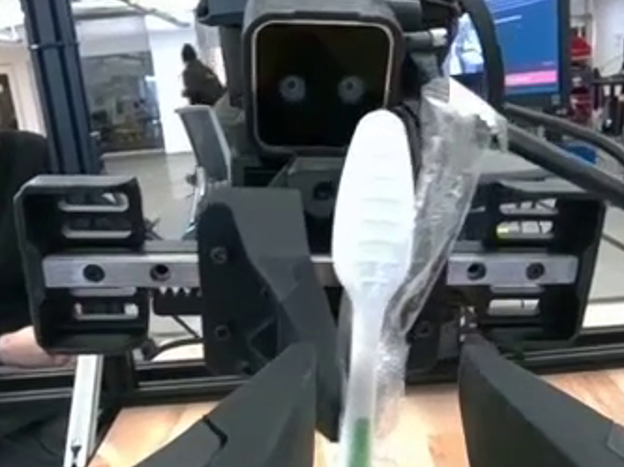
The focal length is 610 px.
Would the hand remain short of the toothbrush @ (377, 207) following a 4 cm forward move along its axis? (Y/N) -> N.
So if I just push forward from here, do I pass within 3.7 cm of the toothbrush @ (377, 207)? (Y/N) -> Y.
